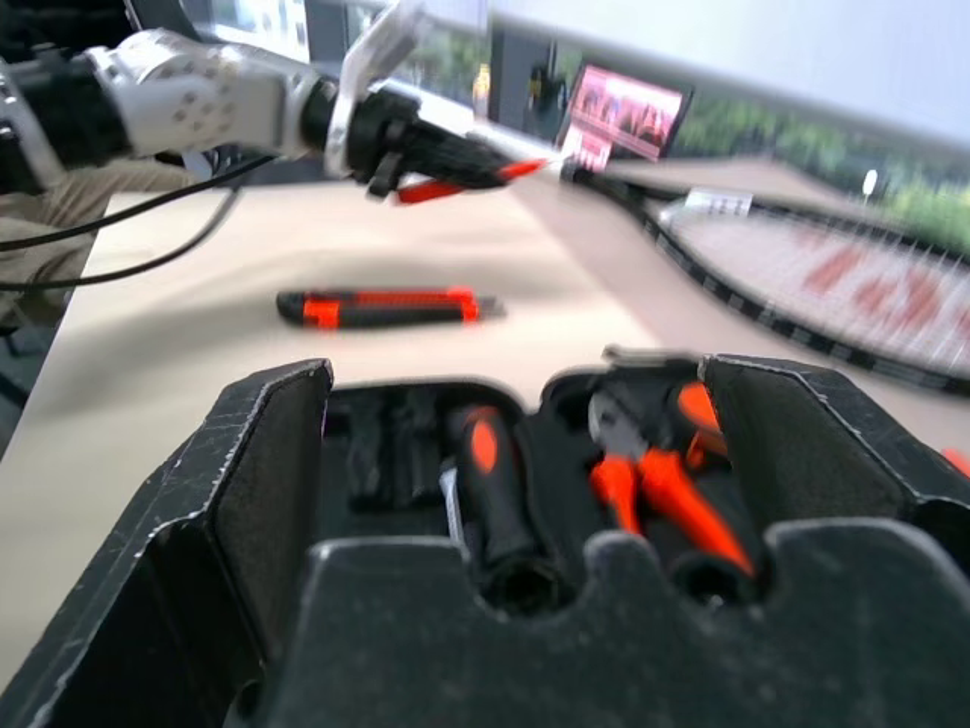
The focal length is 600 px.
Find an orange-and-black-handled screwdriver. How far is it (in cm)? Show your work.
Position in the image: (338, 307)
Edges: (278, 310), (500, 306)
Apparent span = √((500 − 278)² + (310 − 306)²) = 222 px
Physical span ≈ 15.7 cm
Distance = focal length × physical span ÷ apparent span = 600 × 15.7 ÷ 222 = 42.4 cm
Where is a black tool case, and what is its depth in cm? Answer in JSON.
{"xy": [366, 598], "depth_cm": 4.6}
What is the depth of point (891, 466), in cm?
6.0
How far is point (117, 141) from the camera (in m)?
0.333
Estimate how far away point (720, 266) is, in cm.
52.8
